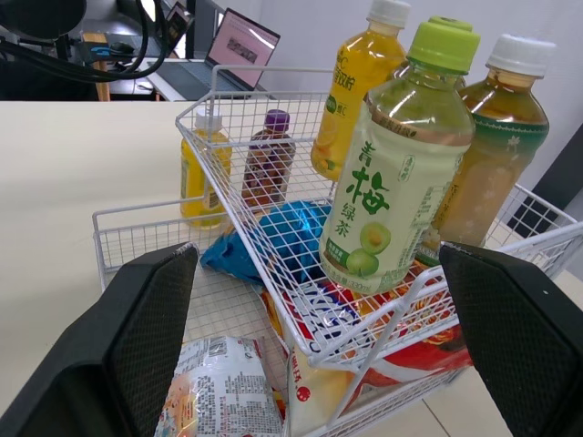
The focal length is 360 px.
Prompt: Which way should the wrist shift in the image, left or right, to go from hovering above the green-capped bottle located at 414,131 to hovering above the laptop?
A. left B. right
Response: A. left

Prompt: If you removed whichever of the green-capped bottle located at 414,131 or the purple-capped bottle located at 270,159 is further right in the image, which would remain?
A. the green-capped bottle B. the purple-capped bottle
Response: B. the purple-capped bottle

Prompt: With one ping from a sonar on the camera, would it pick up the echo off the laptop before the one off the green-capped bottle located at 414,131?
A. no B. yes
Response: A. no

